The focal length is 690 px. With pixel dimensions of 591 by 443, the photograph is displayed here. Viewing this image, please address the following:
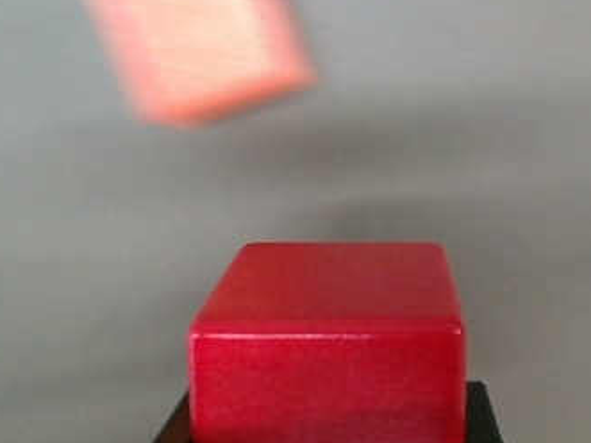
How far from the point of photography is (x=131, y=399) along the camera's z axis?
0.32 metres

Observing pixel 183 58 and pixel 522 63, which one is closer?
pixel 183 58

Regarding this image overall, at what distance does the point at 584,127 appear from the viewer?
0.29m

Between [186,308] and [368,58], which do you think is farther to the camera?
[186,308]

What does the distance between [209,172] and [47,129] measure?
6.6cm

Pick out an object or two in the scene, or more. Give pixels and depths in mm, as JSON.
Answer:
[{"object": "red block", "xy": [325, 418], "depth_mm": 133}]

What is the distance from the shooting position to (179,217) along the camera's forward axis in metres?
0.30

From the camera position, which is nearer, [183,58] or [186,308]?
[183,58]

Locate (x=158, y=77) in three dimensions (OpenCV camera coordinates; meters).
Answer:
(-0.047, -0.050, 0.242)

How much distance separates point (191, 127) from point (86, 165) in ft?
0.15

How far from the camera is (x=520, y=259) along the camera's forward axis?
0.987 ft

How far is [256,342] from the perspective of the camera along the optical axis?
5.17 inches

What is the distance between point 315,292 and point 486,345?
190 mm

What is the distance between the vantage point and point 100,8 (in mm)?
277

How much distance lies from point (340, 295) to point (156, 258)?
6.83 inches

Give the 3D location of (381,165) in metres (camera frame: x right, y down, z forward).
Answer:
(0.036, -0.024, 0.291)

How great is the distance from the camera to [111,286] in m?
0.30

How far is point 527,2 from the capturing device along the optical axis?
27.4 centimetres
